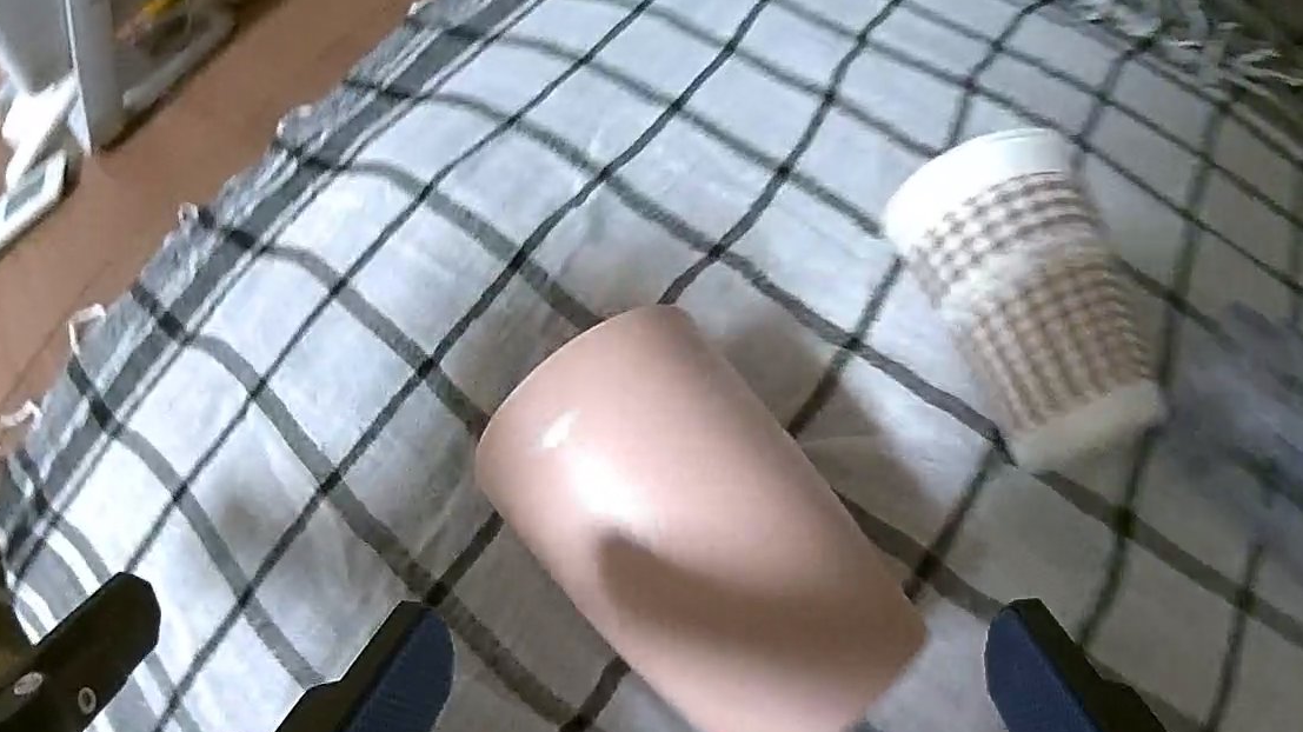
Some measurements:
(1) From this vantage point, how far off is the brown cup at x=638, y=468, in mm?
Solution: 157
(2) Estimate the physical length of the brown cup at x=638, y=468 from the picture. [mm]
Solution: 106
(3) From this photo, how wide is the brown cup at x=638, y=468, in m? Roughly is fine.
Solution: 0.06
